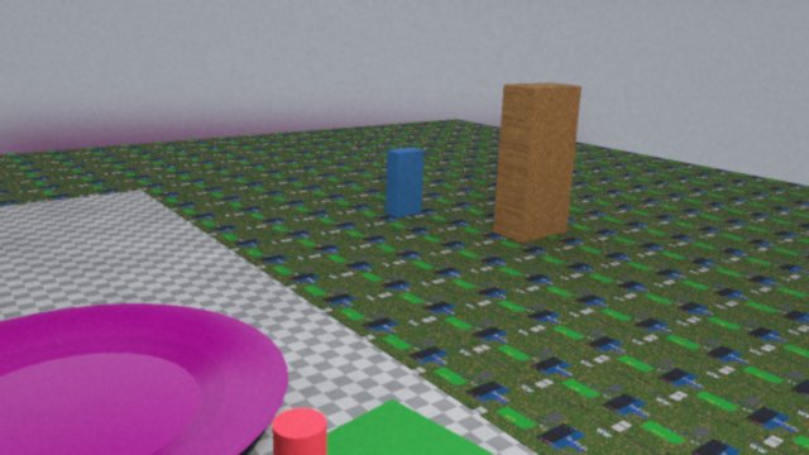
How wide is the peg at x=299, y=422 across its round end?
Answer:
around 0.8 inches
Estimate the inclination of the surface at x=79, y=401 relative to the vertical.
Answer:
around 90°
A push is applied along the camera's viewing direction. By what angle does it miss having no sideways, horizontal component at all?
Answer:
around 73°
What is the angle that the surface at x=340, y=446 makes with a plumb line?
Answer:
around 90°
